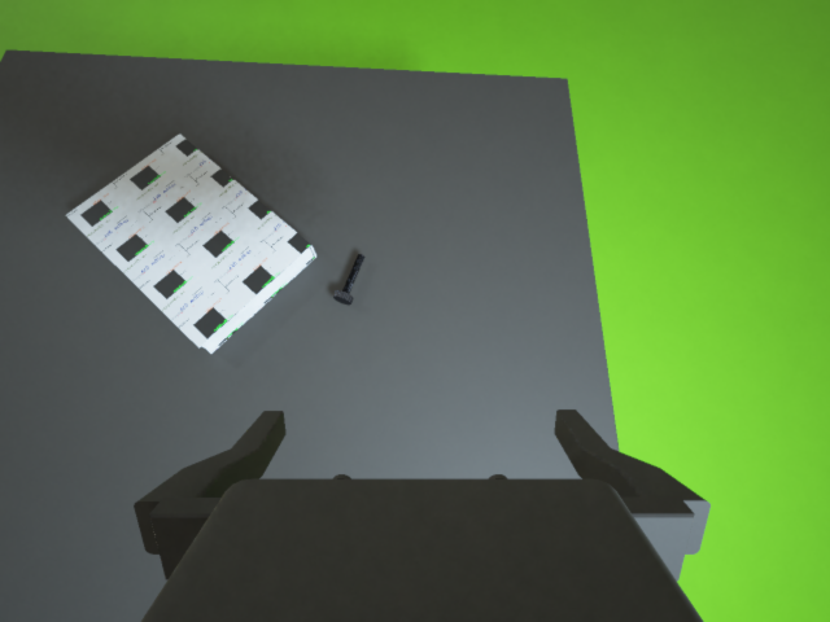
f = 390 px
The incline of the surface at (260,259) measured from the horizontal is 0 degrees.
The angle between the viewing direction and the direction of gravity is 19 degrees.
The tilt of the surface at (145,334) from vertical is 90 degrees.
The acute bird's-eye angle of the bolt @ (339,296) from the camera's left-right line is 71 degrees.
